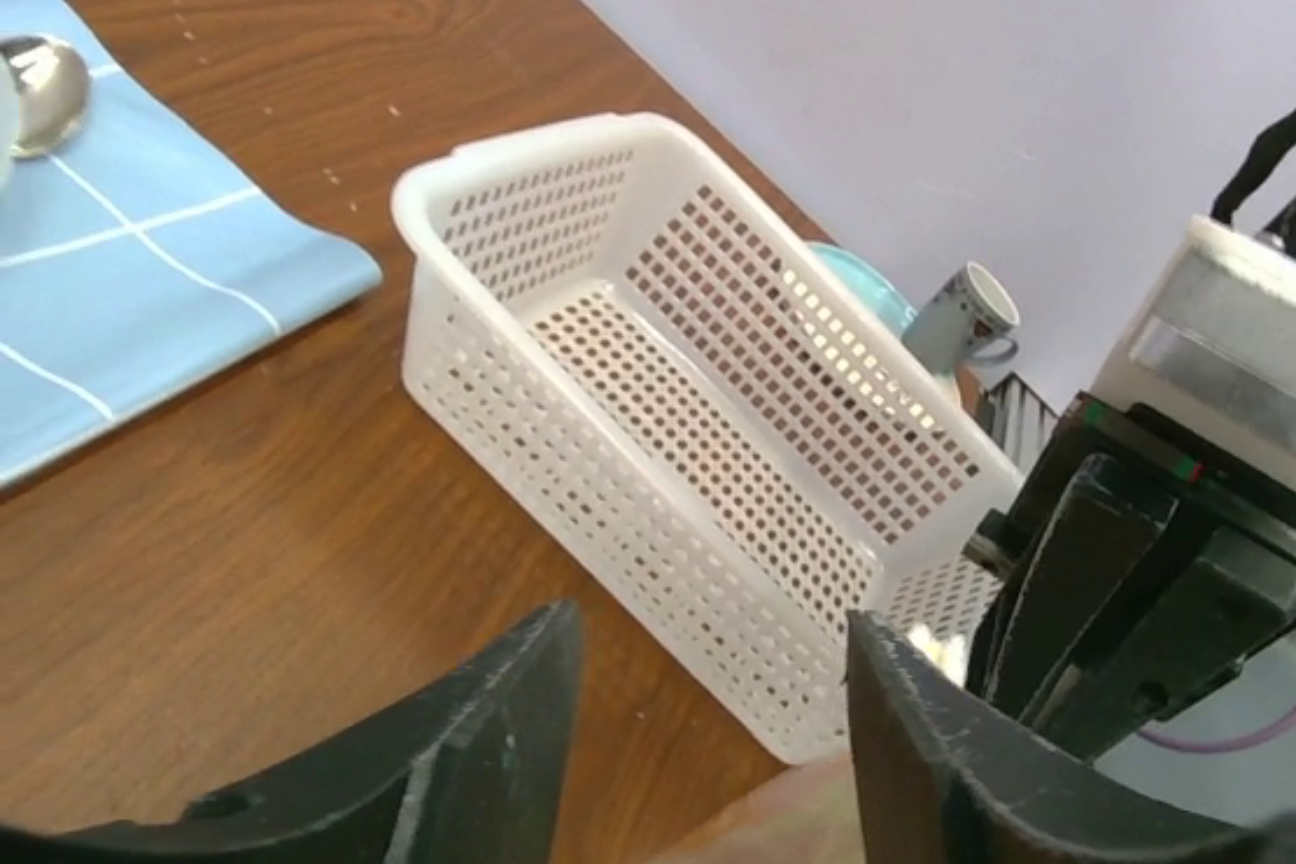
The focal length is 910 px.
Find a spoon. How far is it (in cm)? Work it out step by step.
Pixel: (50, 71)
Endpoints: (42, 35), (55, 149)
Size in the image = √((55 - 42)² + (149 - 35)²) = 115 px
Physical size ≈ 4.8 cm
Distance from the camera = focal length · physical size / size in the image = 910 · 4.8 / 115 = 38.0 cm
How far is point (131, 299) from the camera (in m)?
0.367
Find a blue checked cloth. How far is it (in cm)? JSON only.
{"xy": [152, 268], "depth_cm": 38.3}
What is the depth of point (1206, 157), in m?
0.809
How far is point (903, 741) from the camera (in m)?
0.093
